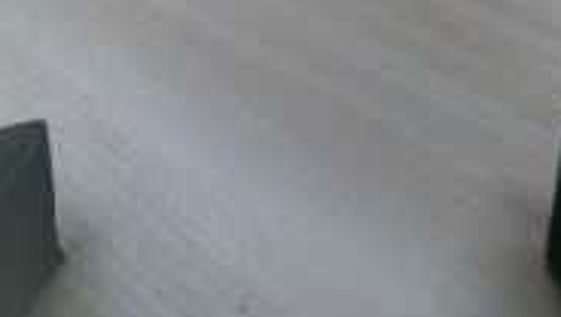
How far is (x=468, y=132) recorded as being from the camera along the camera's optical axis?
0.117 meters

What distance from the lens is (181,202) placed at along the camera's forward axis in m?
0.109

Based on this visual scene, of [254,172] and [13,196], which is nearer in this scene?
[13,196]

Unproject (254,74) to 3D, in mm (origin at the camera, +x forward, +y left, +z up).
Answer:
(120, 5, 15)

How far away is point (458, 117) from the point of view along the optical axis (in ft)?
0.388

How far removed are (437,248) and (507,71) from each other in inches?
1.48

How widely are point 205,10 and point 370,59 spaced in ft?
0.107

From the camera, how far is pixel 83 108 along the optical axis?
0.379ft

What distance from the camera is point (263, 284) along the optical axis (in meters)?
0.105

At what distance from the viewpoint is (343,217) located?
110 mm

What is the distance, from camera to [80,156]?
0.112 m

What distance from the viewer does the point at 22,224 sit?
7.9cm

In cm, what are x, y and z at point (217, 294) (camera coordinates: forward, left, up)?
(10.4, 1.0, -2.1)

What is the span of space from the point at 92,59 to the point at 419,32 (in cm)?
6.1

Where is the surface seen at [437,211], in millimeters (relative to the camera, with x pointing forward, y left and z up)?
(111, -26, -9)

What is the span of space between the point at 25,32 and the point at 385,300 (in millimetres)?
81

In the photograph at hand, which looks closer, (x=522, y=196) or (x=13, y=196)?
(x=13, y=196)

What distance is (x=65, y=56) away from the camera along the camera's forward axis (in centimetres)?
12.0

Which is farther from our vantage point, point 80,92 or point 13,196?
point 80,92

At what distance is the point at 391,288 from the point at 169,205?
3.8 centimetres
